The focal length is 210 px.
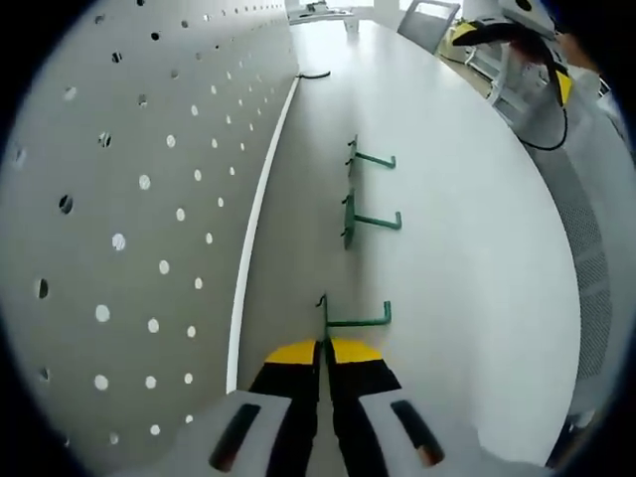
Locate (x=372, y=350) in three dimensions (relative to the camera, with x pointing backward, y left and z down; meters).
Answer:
(-0.091, -0.025, 0.052)

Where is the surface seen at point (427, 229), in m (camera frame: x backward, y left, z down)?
(-0.145, -0.081, -0.011)

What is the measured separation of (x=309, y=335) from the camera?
12.5 cm

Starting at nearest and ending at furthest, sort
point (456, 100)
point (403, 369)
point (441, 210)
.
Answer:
1. point (403, 369)
2. point (441, 210)
3. point (456, 100)

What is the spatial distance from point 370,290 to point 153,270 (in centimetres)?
12.3

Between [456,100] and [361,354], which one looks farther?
[456,100]

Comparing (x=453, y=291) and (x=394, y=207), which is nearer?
(x=453, y=291)

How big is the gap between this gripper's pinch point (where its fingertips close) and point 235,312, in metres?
0.056

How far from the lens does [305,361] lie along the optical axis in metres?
0.084

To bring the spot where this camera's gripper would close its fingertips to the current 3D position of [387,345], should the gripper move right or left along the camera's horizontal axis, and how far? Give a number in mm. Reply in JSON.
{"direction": "right", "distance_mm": 44}

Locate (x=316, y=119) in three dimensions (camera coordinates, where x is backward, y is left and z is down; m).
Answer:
(-0.218, 0.005, -0.145)

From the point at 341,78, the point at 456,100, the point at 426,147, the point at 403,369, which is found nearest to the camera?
the point at 403,369

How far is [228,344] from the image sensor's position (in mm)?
118

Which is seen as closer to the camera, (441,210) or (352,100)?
(441,210)

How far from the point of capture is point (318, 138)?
201 millimetres

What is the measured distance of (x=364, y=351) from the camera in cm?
9.0

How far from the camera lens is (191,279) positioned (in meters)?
0.090

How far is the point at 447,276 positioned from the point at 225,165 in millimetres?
168

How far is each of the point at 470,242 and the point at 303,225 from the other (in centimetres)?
13.4

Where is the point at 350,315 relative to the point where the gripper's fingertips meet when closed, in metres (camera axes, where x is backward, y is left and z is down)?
(-0.003, -0.021, -0.004)

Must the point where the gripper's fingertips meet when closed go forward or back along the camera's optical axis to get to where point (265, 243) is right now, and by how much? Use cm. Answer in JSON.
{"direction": "forward", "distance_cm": 3.2}

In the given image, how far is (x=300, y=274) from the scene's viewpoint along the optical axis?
143mm

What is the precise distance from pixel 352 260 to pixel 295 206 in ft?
0.210

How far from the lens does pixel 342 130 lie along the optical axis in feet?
0.665

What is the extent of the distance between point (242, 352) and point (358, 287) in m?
0.091

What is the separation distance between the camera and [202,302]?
97 mm

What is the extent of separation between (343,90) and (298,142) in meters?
0.137
